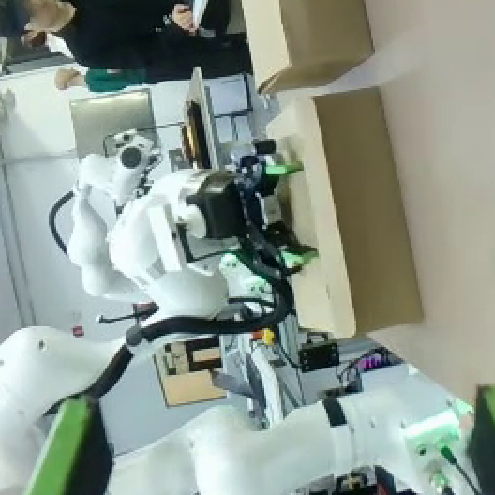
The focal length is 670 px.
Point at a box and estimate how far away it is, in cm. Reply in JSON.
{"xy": [345, 209], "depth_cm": 64.7}
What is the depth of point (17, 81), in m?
5.945
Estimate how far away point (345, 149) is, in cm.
64.7
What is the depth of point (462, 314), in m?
0.561
